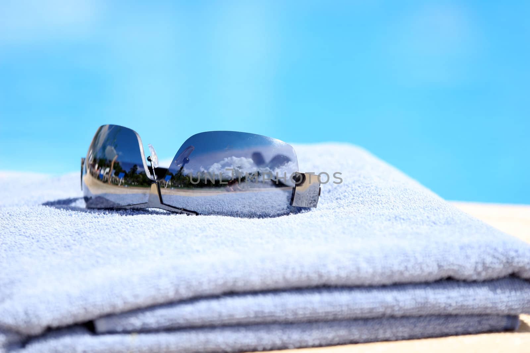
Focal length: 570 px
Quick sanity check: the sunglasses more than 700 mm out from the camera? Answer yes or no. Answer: no
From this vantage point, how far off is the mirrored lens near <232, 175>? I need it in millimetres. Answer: approx. 280 mm
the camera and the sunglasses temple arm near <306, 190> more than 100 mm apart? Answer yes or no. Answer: yes
